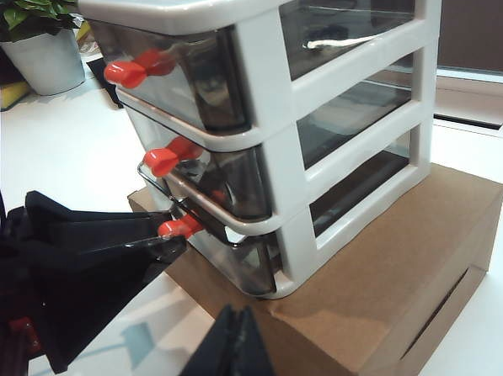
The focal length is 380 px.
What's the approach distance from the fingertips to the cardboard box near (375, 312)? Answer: Roughly 7.1 cm
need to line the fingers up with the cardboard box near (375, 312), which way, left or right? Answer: Right
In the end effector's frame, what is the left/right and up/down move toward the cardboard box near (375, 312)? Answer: Right: 6.0 cm, then down: 8.4 cm
